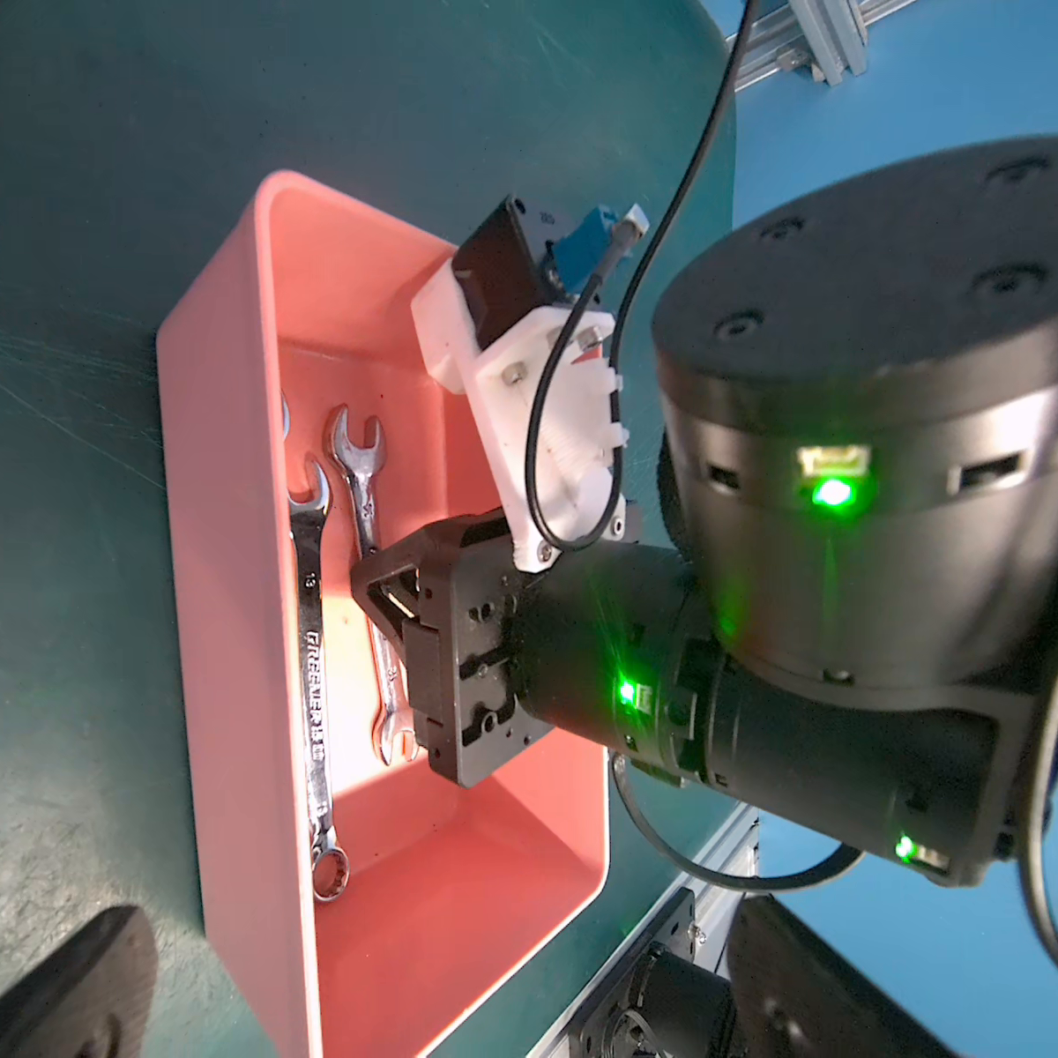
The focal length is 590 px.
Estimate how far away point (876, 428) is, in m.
0.07
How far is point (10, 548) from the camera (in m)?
0.17
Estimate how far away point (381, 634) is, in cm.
26.3
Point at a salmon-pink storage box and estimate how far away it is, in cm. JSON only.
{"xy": [363, 975], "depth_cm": 21.1}
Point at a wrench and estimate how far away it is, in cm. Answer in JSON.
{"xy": [328, 861], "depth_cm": 24.7}
